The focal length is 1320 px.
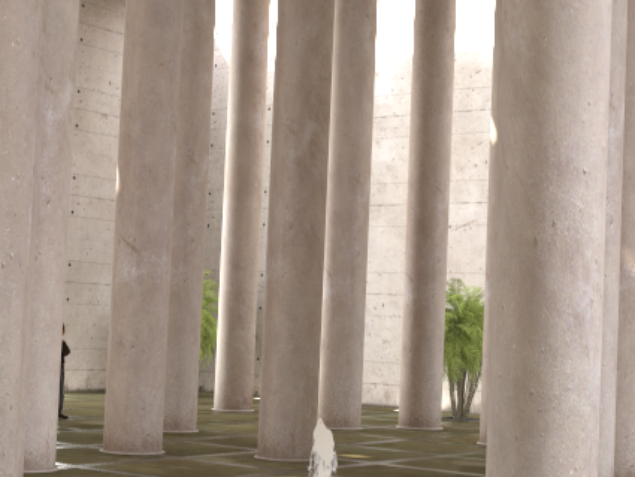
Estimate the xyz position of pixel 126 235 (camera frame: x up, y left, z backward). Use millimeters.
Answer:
(39, 2587, -17971)

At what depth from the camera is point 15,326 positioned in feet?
30.7

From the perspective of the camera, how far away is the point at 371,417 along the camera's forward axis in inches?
1062

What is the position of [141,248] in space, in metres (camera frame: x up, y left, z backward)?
(-0.14, 2.38, -17.90)

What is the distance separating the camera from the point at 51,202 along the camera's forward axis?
15.5m

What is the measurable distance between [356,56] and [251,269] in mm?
5685

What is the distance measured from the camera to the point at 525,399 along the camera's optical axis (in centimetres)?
922

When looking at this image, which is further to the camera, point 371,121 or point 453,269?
point 453,269

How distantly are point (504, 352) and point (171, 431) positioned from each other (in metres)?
12.8

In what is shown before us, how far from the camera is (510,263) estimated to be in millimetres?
9391

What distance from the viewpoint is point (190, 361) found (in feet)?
71.1

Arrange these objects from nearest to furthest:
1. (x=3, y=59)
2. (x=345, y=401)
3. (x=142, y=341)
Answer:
(x=3, y=59) < (x=142, y=341) < (x=345, y=401)

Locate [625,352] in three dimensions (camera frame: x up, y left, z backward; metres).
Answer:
(-1.40, -3.80, -16.29)

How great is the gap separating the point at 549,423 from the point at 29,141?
13.7ft

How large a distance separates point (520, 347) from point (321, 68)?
9.47 m

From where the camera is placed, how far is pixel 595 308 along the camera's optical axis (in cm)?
935

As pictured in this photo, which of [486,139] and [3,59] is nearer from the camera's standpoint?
[3,59]

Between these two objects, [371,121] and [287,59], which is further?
[371,121]

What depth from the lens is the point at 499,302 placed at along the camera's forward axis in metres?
9.46

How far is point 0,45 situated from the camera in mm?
9303

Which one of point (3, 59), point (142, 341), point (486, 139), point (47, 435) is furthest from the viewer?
point (486, 139)

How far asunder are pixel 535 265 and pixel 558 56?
4.87ft

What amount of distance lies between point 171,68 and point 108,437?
5.09 m
